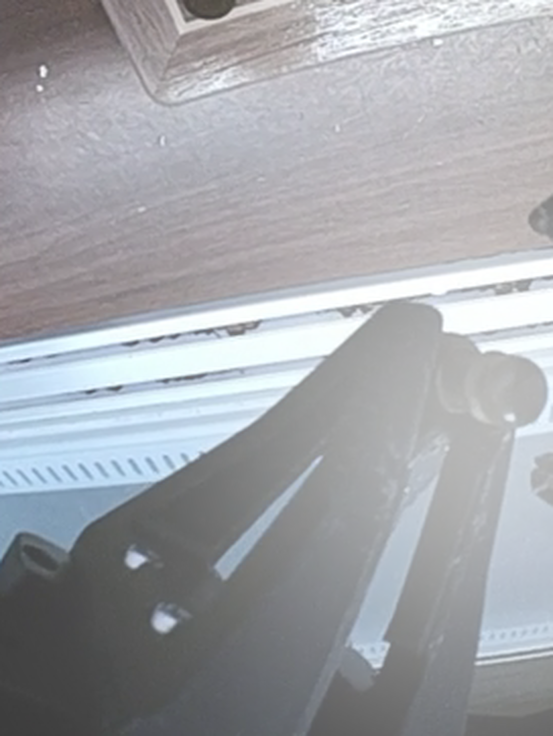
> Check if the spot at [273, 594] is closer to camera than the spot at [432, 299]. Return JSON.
{"result": true}
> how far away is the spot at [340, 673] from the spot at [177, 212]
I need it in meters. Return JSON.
{"result_m": 0.203}
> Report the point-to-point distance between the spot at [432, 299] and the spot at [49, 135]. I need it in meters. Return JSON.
{"result_m": 0.178}
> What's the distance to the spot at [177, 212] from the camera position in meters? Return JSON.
{"result_m": 0.270}
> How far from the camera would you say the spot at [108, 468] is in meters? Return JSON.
{"result_m": 0.405}
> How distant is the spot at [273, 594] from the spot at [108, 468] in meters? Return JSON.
{"result_m": 0.336}
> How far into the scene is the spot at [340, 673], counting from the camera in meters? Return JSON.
{"result_m": 0.110}
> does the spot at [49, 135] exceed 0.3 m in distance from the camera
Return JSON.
{"result": false}
